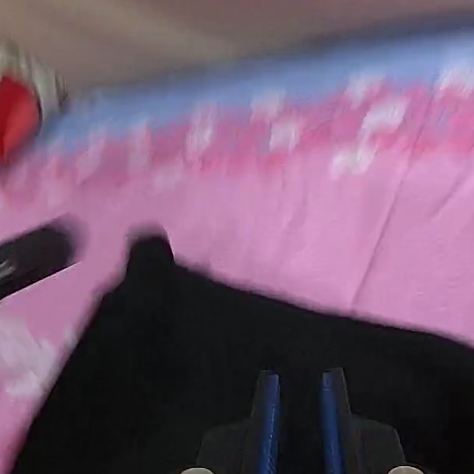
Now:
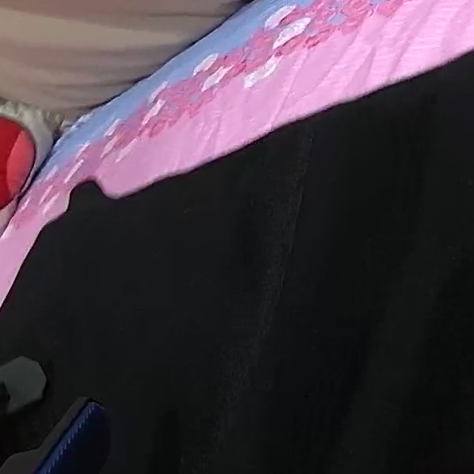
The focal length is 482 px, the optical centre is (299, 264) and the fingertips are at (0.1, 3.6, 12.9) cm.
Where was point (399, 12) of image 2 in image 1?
out of view
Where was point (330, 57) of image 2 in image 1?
[439, 183]
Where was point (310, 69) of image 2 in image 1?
[415, 189]
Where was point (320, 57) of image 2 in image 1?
[426, 176]
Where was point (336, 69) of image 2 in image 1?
[449, 205]
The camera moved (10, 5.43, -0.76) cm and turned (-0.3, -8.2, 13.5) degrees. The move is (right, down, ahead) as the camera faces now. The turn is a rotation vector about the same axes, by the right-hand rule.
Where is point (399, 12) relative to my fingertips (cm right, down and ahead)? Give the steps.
Same point in image 1: out of view, so can't triangulate
Depth ≈ 28.4 cm
Right of the camera ≈ 6.6 cm
Down from the camera ≈ -16.7 cm
From the fingertips = (right, down, depth) − fingertips = (6.6, -16.7, 28.4) − (0.1, 3.6, 12.9) = (6.5, -20.3, 15.5) cm
Between the fingers? no
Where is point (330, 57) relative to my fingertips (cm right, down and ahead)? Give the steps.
Same point in image 1: (439, 183)
Lens distortion: large, but it has little effect on this depth
With the camera's turn undone = (439, 183) rotated by (0.3, 8.2, -13.5) degrees = (492, 136)
Shift in x = 492 − 330 = 162 px
Pixels from centre = 492 − 299 = 193 px
Depth = (focal length × move right − pixels from centre × move ahead) ÷ shift = (482 × 10 − 193 × (-0.76)) ÷ 162 = (4820 − (-146.68)) ÷ 162 = 4966.68 ÷ 162 = 30.7 cm
Right of the camera ≈ 2.1 cm
Down from the camera ≈ -14.1 cm
From the fingertips = (right, down, depth) − fingertips = (2.1, -14.1, 30.7) − (0.1, 3.6, 12.9) = (2.0, -17.7, 17.8) cm
Between the fingers? no
